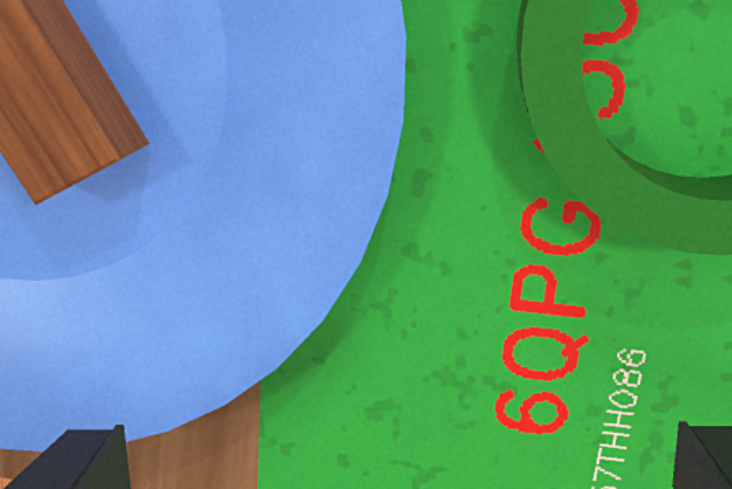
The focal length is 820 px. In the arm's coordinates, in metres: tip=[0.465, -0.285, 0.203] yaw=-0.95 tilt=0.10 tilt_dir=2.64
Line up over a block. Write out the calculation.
Block: at (44, 93)
Spot straight below the gripper: (439, 206)
Error right in the picture: about -0.102 m
Error up in the picture: about 0.036 m
Picture right, in the arm's axes = (cos(yaw), sin(yaw)) = (cos(-0.95), sin(-0.95)) = (0.582, -0.813)
Picture up, in the arm's axes = (-sin(yaw), cos(yaw)) = (0.813, 0.582)
Move = error right * picture right + error up * picture up = -0.102 * (0.582, -0.813) + 0.036 * (0.813, 0.582) = (-0.030, 0.104) m
Target = tip + move = (0.465, -0.285) + (-0.030, 0.104) = (0.435, -0.181) m
Length of the move = sqrt((-0.030)^2 + 0.104^2) = 0.108 m
Lined up before the move (within 0.02 m)? 0.108 >= 0.02, so no
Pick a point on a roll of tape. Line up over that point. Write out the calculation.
Roll of tape: at (650, 195)
Spot straight below the gripper: (439, 206)
Error right in the picture: about 0.055 m
Error up in the picture: about 0.011 m
Picture right, in the arm's axes = (cos(yaw), sin(yaw)) = (cos(-0.95), sin(-0.95)) = (0.582, -0.813)
Picture up, in the arm's axes = (-sin(yaw), cos(yaw)) = (0.813, 0.582)
Move = error right * picture right + error up * picture up = 0.055 * (0.582, -0.813) + 0.011 * (0.813, 0.582) = (0.041, -0.038) m
Target = tip + move = (0.465, -0.285) + (0.041, -0.038) = (0.506, -0.323) m
Length of the move = sqrt(0.041^2 + (-0.038)^2) = 0.056 m
Lined up before the move (within 0.02 m)? 0.056 >= 0.02, so no
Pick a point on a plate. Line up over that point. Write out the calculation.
Plate: at (184, 217)
Spot straight below the gripper: (439, 206)
Error right in the picture: about -0.076 m
Error up in the picture: about -0.003 m
Picture right, in the arm's axes = (cos(yaw), sin(yaw)) = (cos(-0.95), sin(-0.95)) = (0.582, -0.813)
Picture up, in the arm's axes = (-sin(yaw), cos(yaw)) = (0.813, 0.582)
Move = error right * picture right + error up * picture up = -0.076 * (0.582, -0.813) + (-0.003) * (0.813, 0.582) = (-0.047, 0.060) m
Target = tip + move = (0.465, -0.285) + (-0.047, 0.060) = (0.418, -0.225) m
Length of the move = sqrt((-0.047)^2 + 0.060^2) = 0.076 m
Lined up before the move (within 0.02 m)? 0.076 >= 0.02, so no
